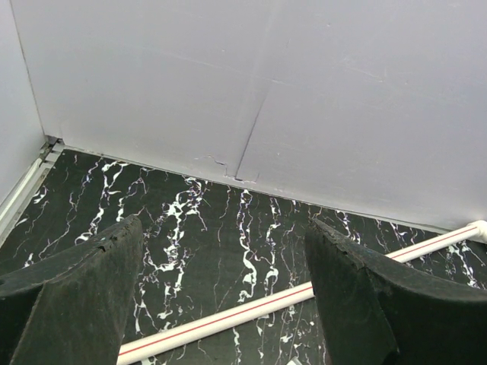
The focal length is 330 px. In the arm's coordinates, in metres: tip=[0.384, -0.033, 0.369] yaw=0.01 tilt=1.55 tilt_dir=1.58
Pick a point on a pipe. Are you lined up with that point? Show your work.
Pipe: at (138, 350)
Going straight down, the gripper lands: below the image
Offset right in the image ≈ -0.038 m
Offset up in the image ≈ 0.020 m
Image right, in the arm's axes = (cos(yaw), sin(yaw)) = (cos(0.01), sin(0.01)) = (1.000, 0.010)
Image up, in the arm's axes = (-sin(yaw), cos(yaw)) = (-0.010, 1.000)
Move = offset right * image right + offset up * image up = -0.038 * (1.000, 0.010) + 0.020 * (-0.010, 1.000) = (-0.038, 0.020) m
Target = tip + move = (0.384, -0.033) + (-0.038, 0.020) = (0.346, -0.013) m
Length of the move = sqrt((-0.038)^2 + 0.020^2) = 0.043 m
Lined up (within 0.02 m)? 0.043 >= 0.02, so no
